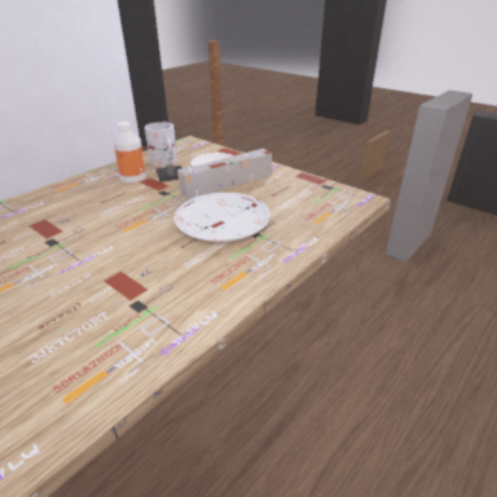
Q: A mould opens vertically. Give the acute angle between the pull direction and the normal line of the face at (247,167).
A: approx. 89 degrees
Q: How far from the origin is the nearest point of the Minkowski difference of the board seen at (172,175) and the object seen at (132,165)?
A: approx. 29 millimeters
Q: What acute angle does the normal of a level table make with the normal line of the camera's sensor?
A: approx. 56 degrees
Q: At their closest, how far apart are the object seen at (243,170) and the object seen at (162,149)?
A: approx. 148 millimeters
